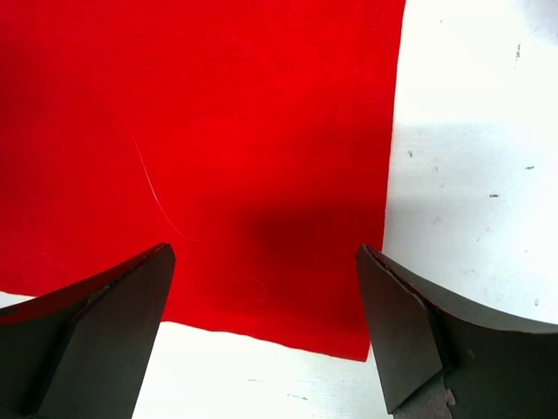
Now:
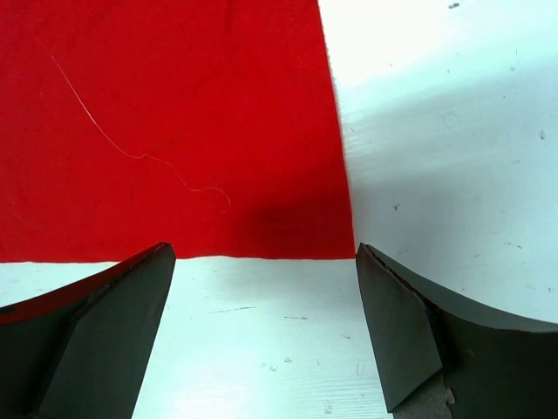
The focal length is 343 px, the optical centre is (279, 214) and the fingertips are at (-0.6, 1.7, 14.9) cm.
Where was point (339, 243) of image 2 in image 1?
[355, 342]
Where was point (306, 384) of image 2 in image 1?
out of view
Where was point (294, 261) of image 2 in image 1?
[309, 353]
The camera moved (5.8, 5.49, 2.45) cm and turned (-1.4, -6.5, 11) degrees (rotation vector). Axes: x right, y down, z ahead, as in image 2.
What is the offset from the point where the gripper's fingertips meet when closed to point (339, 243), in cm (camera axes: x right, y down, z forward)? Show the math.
Match in image 1: (355, 342)
Lens distortion: small
With the camera's turn undone = (355, 342) rotated by (1.4, 6.5, -11) degrees = (419, 316)
Parallax in x = 419 - 339 = 80 px
Pixels from centre = 419 - 279 = 140 px
Depth = (focal length · move right - pixels from centre · move ahead) / parallax = (343 · 5.8 - 140 · 2.45) / 80 = (1989.4 - 343) / 80 = 1646.4 / 80 = 20.6 cm
Right of the camera = (x - centre x) · depth / focal length = (339 - 279) · 20.6 / 343 = 3.6 cm
Down from the camera = (y - centre y) · depth / focal length = (243 - 214) · 20.6 / 343 = 1.7 cm
Offset = (right, down, depth) - fingertips = (3.6, 1.7, 20.6) - (-0.6, 1.7, 14.9) = (4.2, 0.0, 5.7) cm
Would closing now pinch that exact spot? no
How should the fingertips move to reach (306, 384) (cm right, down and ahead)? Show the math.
Match in image 1: out of view, so can't triangulate
Estimated depth ≈ 25.7 cm
Right of the camera = (x - centre x) · depth / focal length = (306 - 279) · 25.7 / 343 = 2.0 cm
Down from the camera = (y - centre y) · depth / focal length = (384 - 214) · 25.7 / 343 = 12.7 cm
Offset = (right, down, depth) - fingertips = (2.0, 12.7, 25.7) - (-0.6, 1.7, 14.9) = (2.6, 11.0, 10.8) cm
Would closing now pinch that exact spot? no
